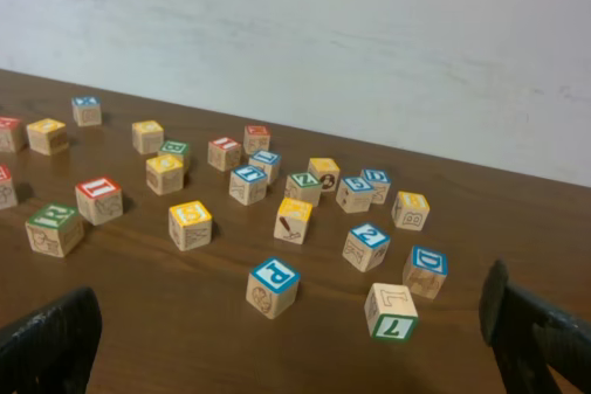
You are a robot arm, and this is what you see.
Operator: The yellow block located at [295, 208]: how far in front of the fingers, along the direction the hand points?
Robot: about 10.2 inches
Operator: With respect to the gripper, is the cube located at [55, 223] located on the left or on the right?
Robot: left
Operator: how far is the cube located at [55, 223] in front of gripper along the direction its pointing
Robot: about 7.5 inches
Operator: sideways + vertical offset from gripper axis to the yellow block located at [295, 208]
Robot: 0.2 inches to the right and 4.3 inches down
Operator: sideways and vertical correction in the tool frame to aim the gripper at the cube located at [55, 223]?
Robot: 7.4 inches to the left and 3.4 inches down
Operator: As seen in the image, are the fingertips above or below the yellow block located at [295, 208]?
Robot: below
